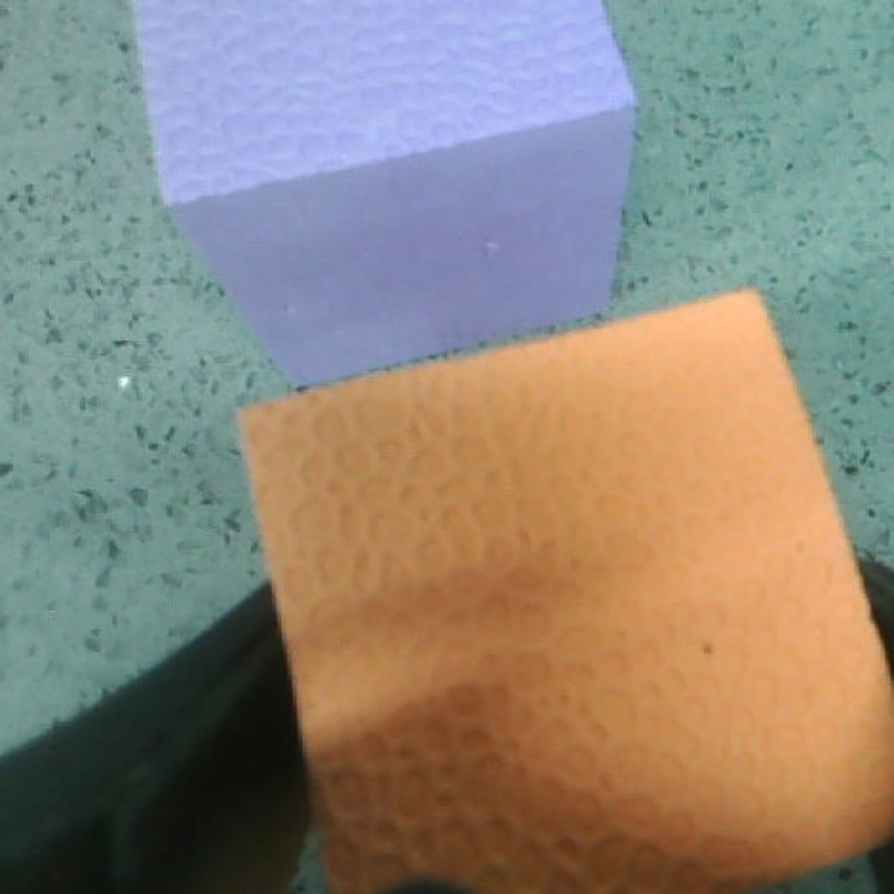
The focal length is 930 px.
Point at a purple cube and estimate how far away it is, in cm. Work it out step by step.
Position in the image: (392, 175)
Edges: (162, 192), (622, 192)
Span in the image = 622 - 162 = 460 px
Actual span ≈ 6.2 cm
Distance from the camera = focal length · actual span / span in the image = 930 · 6.2 / 460 = 12.5 cm
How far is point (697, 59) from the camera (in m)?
0.20
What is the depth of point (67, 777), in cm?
6.9
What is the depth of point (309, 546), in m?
0.09
